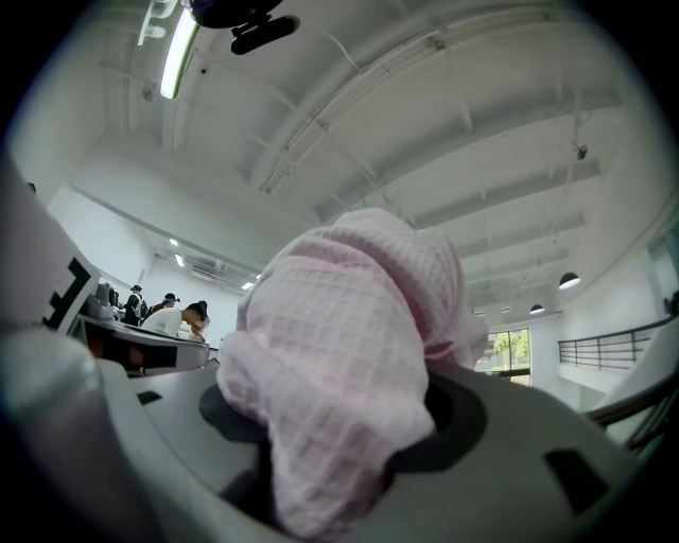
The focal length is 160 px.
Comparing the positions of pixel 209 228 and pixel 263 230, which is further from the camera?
pixel 263 230

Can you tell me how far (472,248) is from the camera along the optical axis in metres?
3.368

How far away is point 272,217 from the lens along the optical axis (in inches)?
93.78

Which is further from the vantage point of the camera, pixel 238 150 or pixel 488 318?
pixel 488 318

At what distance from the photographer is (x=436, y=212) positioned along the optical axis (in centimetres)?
280.6

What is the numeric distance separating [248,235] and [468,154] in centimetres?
336.5

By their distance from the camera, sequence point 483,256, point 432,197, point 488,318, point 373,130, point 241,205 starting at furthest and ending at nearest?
point 488,318 > point 483,256 > point 432,197 > point 241,205 > point 373,130

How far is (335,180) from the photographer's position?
7.607ft

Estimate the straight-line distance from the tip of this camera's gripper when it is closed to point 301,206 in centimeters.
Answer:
303.6

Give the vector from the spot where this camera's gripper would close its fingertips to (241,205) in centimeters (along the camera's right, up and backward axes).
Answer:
(-148.3, 106.4, -193.6)

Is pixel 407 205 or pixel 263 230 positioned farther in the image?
pixel 407 205

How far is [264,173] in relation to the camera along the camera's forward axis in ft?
6.333

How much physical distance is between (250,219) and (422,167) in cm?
256.3

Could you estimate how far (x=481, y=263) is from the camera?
146.71 inches

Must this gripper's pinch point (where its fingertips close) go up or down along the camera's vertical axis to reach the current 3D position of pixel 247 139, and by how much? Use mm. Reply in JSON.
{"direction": "up", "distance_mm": 1813}

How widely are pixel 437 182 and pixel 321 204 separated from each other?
6.690 feet

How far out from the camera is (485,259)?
353.2cm

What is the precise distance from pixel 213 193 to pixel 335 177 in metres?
1.816

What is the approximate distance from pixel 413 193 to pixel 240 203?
2.813m

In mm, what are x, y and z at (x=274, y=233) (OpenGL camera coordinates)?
(-1065, 622, -2375)

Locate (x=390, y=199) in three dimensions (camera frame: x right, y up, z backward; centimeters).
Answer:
(89.3, 133.2, -268.3)

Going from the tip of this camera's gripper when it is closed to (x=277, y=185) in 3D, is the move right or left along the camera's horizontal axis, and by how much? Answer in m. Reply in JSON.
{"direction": "left", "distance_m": 0.949}

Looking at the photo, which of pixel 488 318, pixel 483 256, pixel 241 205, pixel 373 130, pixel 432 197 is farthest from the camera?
pixel 488 318

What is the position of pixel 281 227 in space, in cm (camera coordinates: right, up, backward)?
(-98.9, 75.4, -248.6)

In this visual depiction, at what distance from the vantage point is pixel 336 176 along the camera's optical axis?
2.243 metres

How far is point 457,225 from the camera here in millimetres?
2924

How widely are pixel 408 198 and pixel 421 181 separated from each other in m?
0.407
